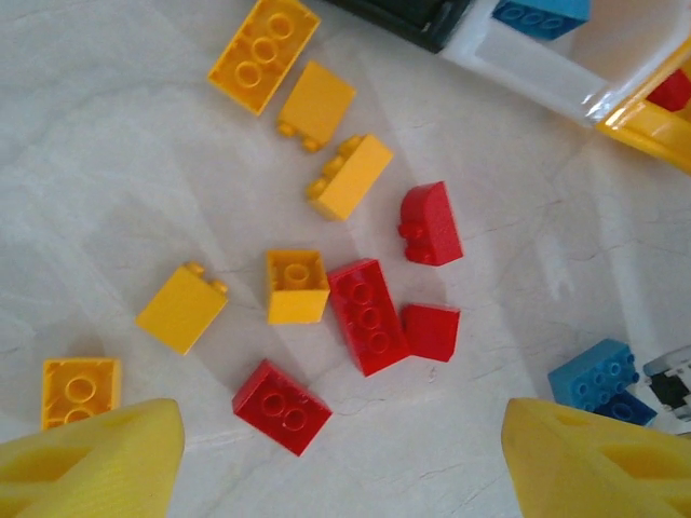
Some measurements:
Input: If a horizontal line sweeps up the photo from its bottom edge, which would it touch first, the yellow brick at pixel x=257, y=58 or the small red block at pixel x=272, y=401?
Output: the small red block
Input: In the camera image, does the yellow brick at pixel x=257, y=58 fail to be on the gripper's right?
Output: yes
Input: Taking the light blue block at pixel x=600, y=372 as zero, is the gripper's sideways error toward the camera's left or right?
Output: left
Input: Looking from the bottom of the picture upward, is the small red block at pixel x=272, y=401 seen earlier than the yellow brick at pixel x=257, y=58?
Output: yes
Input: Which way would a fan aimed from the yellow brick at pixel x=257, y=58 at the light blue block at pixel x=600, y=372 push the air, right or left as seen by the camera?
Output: right
